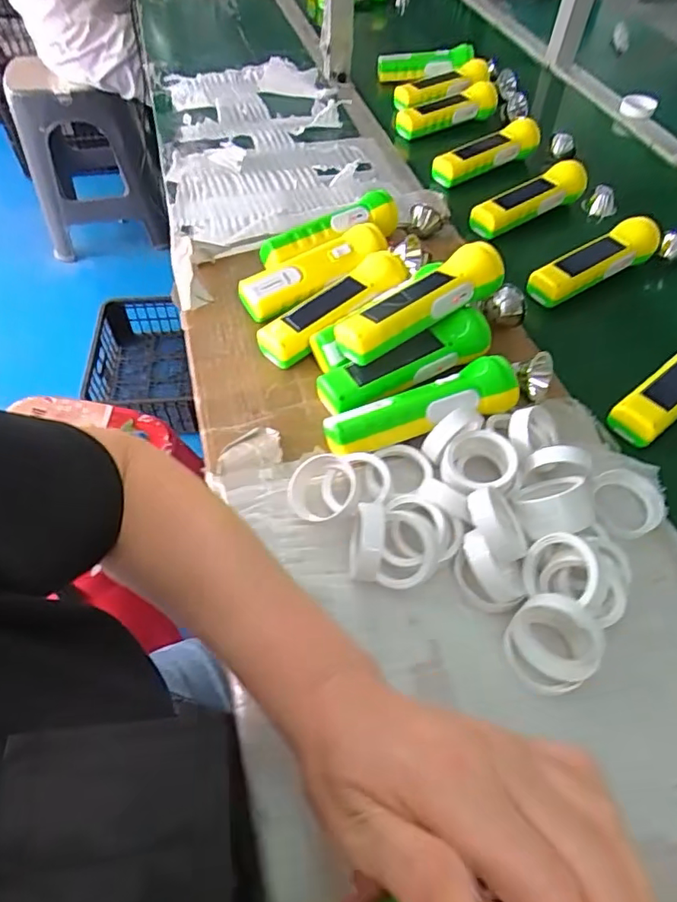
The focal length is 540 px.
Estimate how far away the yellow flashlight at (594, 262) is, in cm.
54.9
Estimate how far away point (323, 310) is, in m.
0.511
